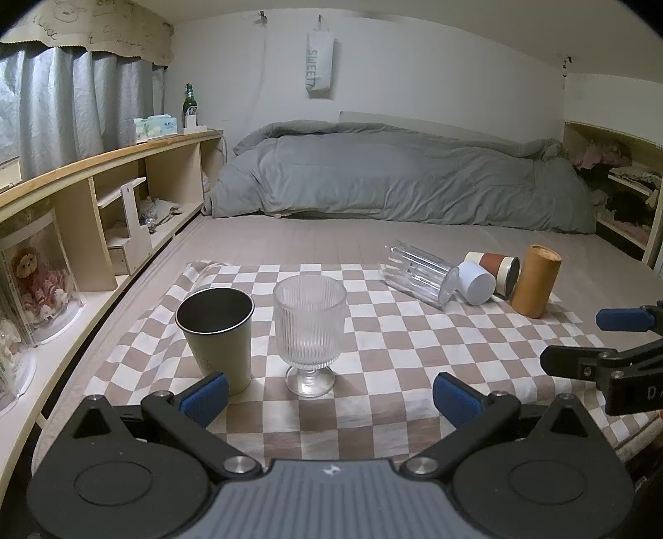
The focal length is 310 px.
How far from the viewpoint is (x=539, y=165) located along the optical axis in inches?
51.50

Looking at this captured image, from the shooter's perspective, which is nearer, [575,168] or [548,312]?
[548,312]

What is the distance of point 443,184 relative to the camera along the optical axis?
45.17 inches

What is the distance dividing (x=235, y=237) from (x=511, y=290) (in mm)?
757

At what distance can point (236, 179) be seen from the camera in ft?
3.36

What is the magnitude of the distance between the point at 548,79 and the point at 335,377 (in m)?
2.04

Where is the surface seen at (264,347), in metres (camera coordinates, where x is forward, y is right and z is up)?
(0.407, -0.088, -0.061)

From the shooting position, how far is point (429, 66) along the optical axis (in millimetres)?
1143

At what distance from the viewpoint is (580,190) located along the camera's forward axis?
117.1 centimetres

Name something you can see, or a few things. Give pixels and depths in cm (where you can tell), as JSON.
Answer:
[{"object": "metal cup", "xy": [216, 332]}, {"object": "clear tumbler", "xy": [419, 274]}, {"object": "checkered cloth", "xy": [385, 344], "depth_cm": 42.1}, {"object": "brown-and-cream cup", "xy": [495, 268], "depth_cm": 51.7}, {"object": "ribbed stemmed glass", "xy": [309, 332]}, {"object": "white cup", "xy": [477, 284], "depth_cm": 49.4}]

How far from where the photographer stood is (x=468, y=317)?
0.48m

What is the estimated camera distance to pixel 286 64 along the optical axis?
43.85 inches

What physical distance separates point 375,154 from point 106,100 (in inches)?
42.91

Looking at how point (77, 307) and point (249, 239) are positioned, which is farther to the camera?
point (249, 239)

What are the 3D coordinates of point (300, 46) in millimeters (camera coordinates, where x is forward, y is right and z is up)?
(1069, -135, 1182)

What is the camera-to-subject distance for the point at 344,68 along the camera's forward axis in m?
1.15

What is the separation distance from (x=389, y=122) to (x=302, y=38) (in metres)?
0.60

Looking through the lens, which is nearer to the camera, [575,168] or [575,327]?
[575,327]
